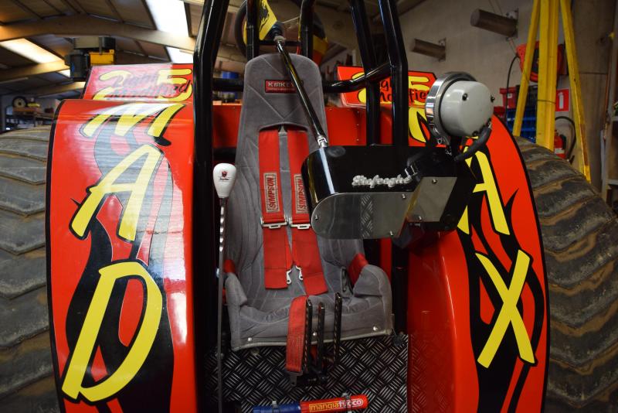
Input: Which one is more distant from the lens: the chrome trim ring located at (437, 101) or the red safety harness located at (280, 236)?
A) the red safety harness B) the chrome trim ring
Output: A
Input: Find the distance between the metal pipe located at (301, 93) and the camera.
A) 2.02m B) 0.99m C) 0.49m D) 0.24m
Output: A
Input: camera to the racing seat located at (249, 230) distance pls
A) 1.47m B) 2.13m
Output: B
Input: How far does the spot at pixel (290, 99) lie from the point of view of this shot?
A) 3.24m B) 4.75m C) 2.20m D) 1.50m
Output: C
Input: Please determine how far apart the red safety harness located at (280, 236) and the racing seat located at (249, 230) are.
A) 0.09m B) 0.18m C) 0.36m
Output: A
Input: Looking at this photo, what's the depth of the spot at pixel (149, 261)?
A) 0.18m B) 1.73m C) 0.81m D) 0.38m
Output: B
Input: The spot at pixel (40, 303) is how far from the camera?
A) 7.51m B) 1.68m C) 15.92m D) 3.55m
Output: B
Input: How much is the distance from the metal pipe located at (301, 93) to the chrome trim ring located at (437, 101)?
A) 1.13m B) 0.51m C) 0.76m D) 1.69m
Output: B
